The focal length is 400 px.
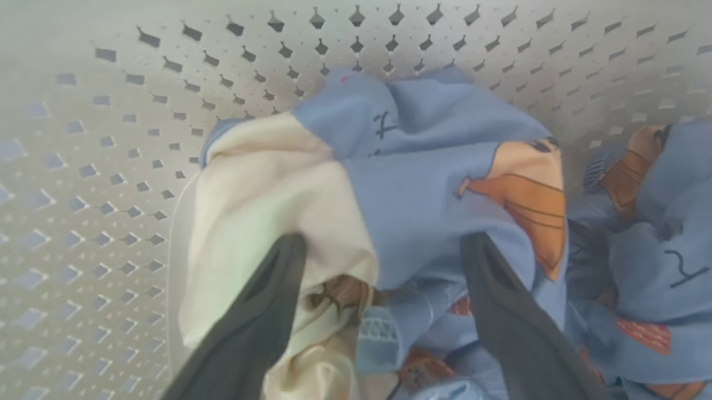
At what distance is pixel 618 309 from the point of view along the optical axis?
0.162 m

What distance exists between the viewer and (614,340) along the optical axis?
16.2 cm

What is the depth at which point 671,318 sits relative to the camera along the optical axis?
13.7cm

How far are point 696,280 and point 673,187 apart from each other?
1.53 inches

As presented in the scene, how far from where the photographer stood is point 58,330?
18.9 cm

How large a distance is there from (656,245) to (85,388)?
10.29 inches

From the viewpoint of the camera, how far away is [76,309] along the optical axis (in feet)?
0.642

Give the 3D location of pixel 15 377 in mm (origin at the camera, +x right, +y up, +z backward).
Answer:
(-139, -73, -172)

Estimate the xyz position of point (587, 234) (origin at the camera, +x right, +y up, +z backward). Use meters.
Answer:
(0.115, -0.018, -0.186)

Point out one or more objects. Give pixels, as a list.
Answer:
- clothes (427, 188)

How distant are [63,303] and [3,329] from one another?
0.99 inches

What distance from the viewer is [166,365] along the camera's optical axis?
0.775 ft

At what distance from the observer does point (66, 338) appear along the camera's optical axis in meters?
0.193

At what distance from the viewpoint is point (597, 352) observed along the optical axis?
177 mm
